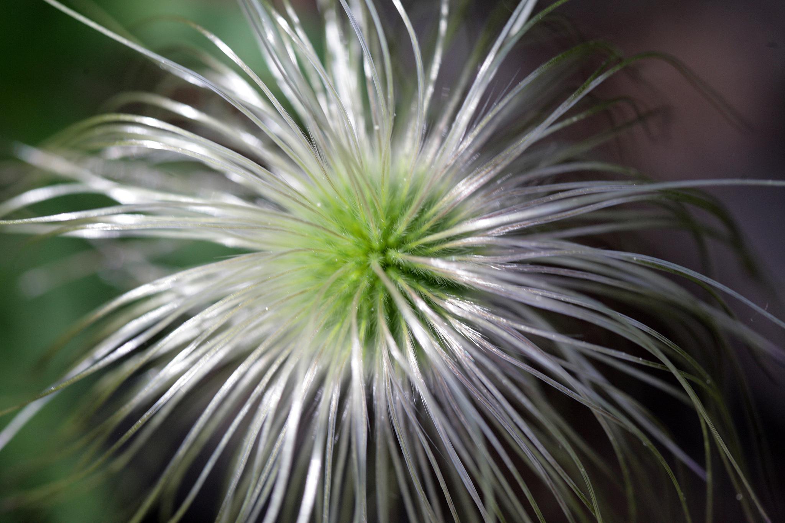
> i need the depth for the fuzzy green core seen at (371, 252)
A. 2.9 centimeters
B. 5.5 centimeters
B
> 3 centimeters of clearance, enough for the fuzzy green core seen at (371, 252)?
A. Yes
B. No
A
